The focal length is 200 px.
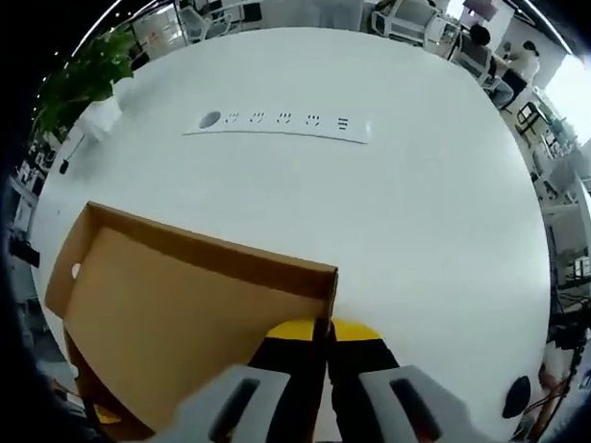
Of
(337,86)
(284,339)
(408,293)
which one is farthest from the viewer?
(337,86)

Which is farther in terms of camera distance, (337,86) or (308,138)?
(337,86)

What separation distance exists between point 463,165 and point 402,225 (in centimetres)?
17.6

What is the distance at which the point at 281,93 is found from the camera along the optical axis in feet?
0.972

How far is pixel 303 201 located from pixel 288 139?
9.5 cm

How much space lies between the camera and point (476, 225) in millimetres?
196

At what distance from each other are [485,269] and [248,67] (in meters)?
0.574

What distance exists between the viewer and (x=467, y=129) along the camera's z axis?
0.262 metres

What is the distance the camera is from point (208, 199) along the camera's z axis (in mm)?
231

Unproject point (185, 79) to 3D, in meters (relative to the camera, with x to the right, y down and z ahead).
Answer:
(-0.294, -0.367, 0.370)

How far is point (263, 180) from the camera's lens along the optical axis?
234mm

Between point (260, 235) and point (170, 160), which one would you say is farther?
point (170, 160)

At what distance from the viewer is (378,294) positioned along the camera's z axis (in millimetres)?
180

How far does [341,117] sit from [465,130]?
262mm

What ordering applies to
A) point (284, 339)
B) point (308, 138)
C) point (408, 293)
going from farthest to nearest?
point (308, 138) → point (408, 293) → point (284, 339)

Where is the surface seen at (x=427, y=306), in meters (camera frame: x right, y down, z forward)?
(0.140, 0.091, 0.170)

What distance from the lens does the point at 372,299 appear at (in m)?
0.179

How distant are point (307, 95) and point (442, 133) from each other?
9.41 inches

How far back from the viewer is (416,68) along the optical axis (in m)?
0.344

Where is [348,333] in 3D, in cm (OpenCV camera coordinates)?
(2.5, 5.5, 8.5)

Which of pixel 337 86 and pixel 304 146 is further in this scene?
pixel 337 86

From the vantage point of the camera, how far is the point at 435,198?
21.3 cm

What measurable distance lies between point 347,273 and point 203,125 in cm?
30.8
